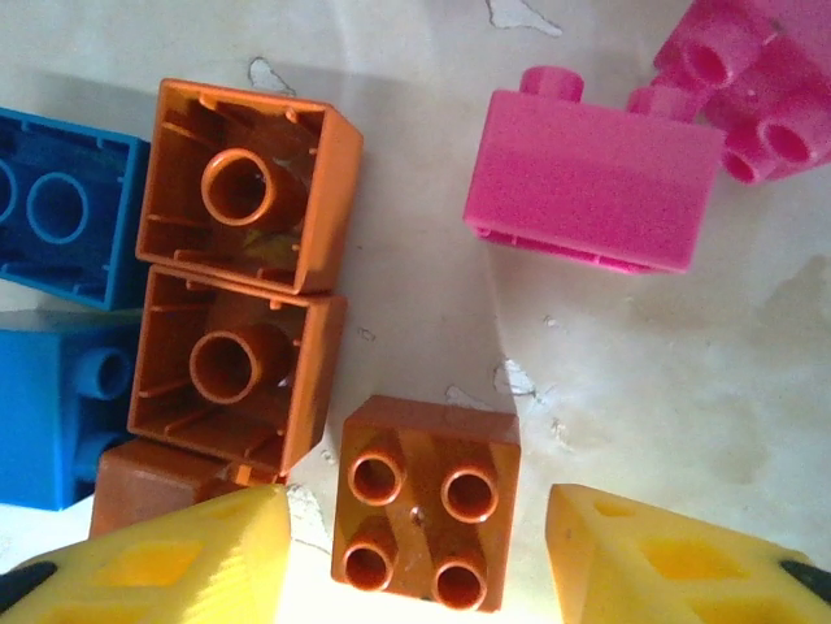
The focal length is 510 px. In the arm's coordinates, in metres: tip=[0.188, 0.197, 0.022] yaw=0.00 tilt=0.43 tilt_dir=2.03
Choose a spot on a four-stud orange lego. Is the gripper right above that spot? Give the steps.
Four-stud orange lego: pixel (422, 501)
Where the gripper would land: (419, 510)
Error right in the image ≈ 0.001 m
Error up in the image ≈ 0.003 m
Image right, in the arm's axes = (cos(yaw), sin(yaw)) = (cos(0.00), sin(0.00)) = (1.000, 0.000)
Image up, in the arm's axes = (-sin(yaw), cos(yaw)) = (0.000, 1.000)
Move = error right * image right + error up * image up = 0.001 * (1.000, 0.000) + 0.003 * (0.000, 1.000) = (0.001, 0.003) m
Goal = tip + move = (0.188, 0.197) + (0.001, 0.003) = (0.189, 0.200) m
Distance to move = sqrt(0.001^2 + 0.003^2) = 0.003 m
Lined up (within 0.02 m)? 0.003 < 0.02, so yes
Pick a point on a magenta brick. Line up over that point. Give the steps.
Magenta brick: pixel (591, 182)
Where the gripper would land: (419, 510)
Error right in the image ≈ 0.026 m
Error up in the image ≈ 0.055 m
Image right, in the arm's axes = (cos(yaw), sin(yaw)) = (cos(0.00), sin(0.00)) = (1.000, 0.000)
Image up, in the arm's axes = (-sin(yaw), cos(yaw)) = (0.000, 1.000)
Move = error right * image right + error up * image up = 0.026 * (1.000, 0.000) + 0.055 * (0.000, 1.000) = (0.026, 0.055) m
Goal = tip + move = (0.188, 0.197) + (0.026, 0.055) = (0.214, 0.252) m
Distance to move = sqrt(0.026^2 + 0.055^2) = 0.061 m
Lined up to begin with (within 0.02 m)? 0.061 >= 0.02, so no
